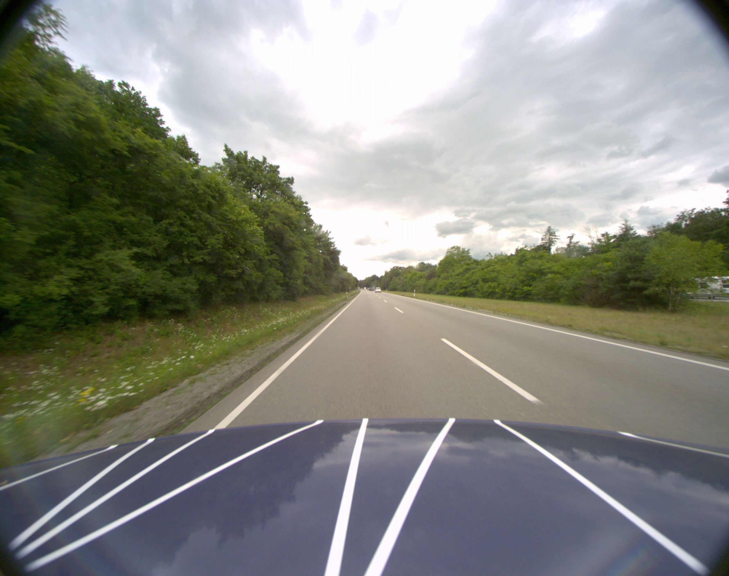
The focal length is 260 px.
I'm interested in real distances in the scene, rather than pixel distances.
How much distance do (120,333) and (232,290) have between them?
5145mm

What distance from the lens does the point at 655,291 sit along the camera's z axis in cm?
1647

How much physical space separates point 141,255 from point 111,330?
2.25 meters

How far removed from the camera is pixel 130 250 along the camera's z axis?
7778mm

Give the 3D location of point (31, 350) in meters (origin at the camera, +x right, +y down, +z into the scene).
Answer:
(-6.76, 1.20, 5.18)

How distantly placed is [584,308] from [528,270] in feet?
29.2

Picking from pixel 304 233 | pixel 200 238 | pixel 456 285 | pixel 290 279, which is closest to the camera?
pixel 200 238

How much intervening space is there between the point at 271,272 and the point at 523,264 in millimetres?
27090

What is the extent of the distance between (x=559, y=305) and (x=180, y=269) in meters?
27.7

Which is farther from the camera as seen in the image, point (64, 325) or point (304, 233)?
point (304, 233)

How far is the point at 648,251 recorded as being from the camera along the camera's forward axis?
56.6ft

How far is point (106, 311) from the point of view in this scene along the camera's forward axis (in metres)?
6.91

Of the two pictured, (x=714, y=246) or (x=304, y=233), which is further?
(x=304, y=233)

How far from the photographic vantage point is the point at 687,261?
14.5 metres

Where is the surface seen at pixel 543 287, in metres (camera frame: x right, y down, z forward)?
(17.50, -0.35, 25.22)

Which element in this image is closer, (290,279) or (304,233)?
(290,279)

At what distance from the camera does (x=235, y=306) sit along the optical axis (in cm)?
1434

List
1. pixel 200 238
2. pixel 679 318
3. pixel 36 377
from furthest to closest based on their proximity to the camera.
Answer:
pixel 679 318, pixel 200 238, pixel 36 377

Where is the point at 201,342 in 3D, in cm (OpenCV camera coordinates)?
(-546, 171, 851)

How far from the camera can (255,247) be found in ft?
45.5

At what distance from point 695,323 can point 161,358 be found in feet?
71.6

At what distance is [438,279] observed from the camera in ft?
226

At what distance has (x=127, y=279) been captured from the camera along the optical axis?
22.7ft
